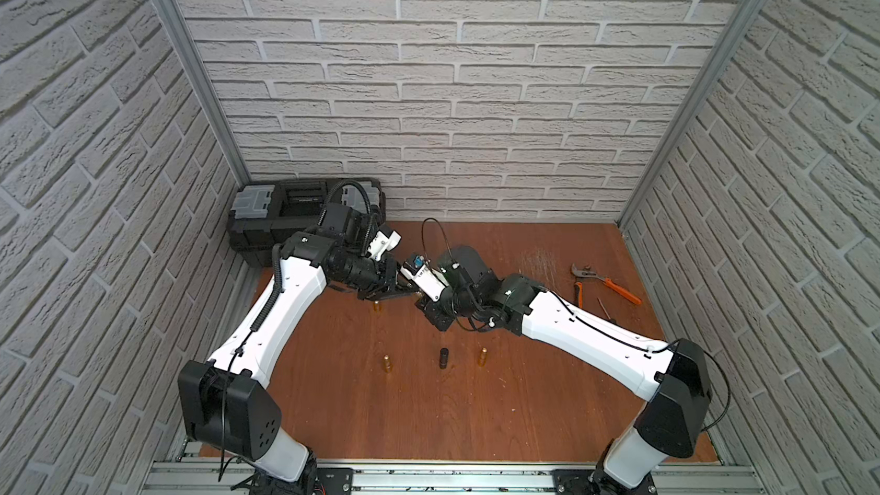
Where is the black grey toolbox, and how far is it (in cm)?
(286, 207), 102.6 cm
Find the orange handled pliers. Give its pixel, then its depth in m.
(580, 275), 1.092 m
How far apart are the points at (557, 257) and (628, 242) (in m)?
0.297
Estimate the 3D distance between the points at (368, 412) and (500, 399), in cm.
30.5
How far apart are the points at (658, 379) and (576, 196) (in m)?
0.860
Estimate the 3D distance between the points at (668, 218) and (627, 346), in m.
0.753
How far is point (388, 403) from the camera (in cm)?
86.7
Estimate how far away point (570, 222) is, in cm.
125.6
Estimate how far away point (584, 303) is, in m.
1.050
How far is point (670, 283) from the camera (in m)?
1.041
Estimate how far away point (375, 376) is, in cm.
90.8
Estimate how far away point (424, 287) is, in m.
0.687
